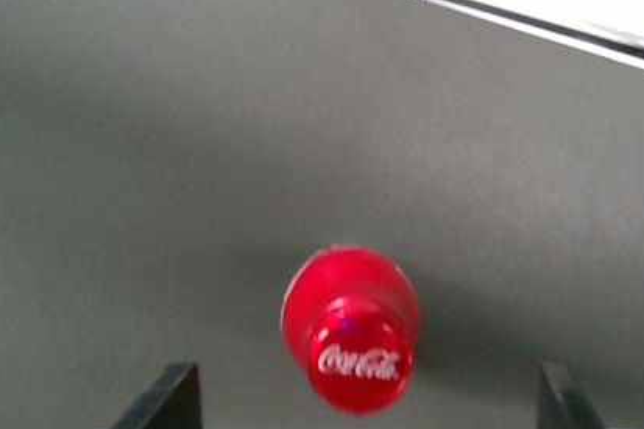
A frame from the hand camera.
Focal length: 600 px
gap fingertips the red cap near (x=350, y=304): 19 millimeters
